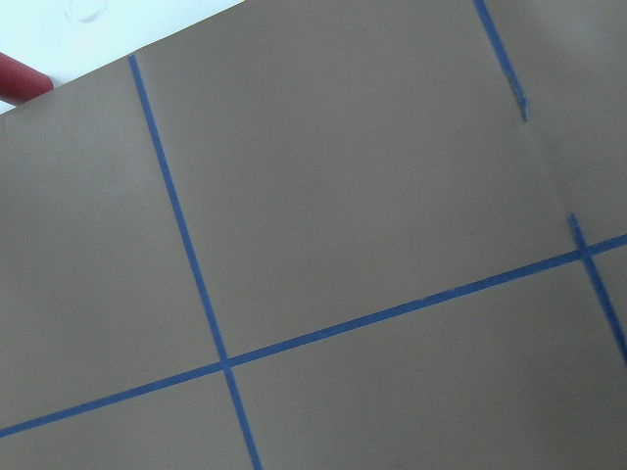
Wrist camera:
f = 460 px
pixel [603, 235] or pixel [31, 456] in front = Pixel [603, 235]
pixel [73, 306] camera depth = 57.8 cm
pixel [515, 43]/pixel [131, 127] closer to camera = Pixel [515, 43]
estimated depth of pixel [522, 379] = 46.8 cm
